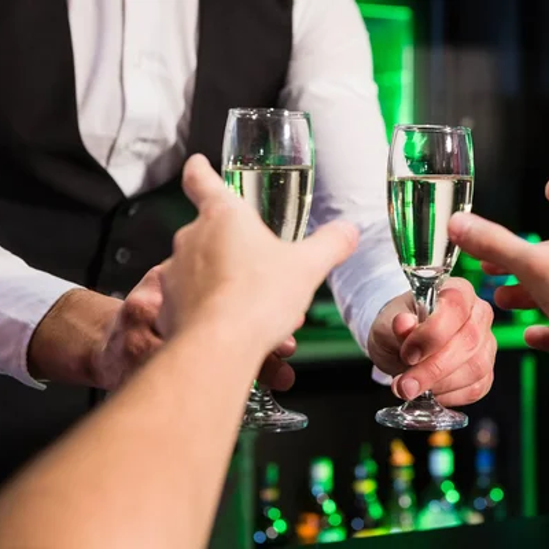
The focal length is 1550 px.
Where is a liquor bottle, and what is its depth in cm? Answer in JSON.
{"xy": [486, 478], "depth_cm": 281.4}
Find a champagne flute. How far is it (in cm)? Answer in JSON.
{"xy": [277, 202], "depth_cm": 110.5}
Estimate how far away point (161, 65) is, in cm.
154.6
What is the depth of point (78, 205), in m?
1.504
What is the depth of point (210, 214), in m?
0.878
